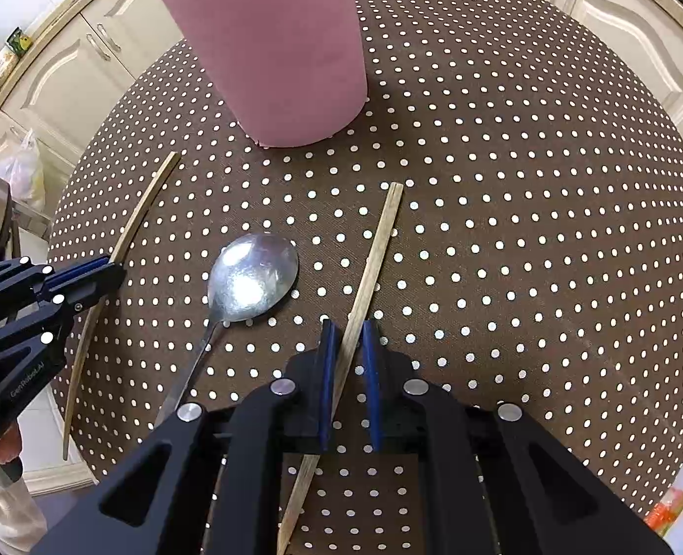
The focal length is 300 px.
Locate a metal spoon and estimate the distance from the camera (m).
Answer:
(249, 280), 0.122 m

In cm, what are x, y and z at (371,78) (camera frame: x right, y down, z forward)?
(1.6, -10.9, 14.0)

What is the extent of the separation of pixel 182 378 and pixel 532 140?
0.205m

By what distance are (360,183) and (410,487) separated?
13.1 cm

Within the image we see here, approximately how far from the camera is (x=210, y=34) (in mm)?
72

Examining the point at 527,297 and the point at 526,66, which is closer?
the point at 527,297

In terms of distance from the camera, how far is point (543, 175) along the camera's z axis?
0.116 metres

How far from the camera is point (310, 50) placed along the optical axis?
0.090 meters

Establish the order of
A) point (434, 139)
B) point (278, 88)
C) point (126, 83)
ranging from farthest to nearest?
point (126, 83)
point (434, 139)
point (278, 88)

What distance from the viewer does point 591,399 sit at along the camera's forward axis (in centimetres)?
9.3

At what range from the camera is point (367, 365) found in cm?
9.2

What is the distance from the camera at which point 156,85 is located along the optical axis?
17.5cm

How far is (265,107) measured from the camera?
112 mm

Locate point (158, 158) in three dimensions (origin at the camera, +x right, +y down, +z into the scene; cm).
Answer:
(-11.5, -7.1, 15.3)

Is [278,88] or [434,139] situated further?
[434,139]

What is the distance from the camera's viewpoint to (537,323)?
0.105 m

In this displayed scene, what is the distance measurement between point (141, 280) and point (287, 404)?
0.376ft
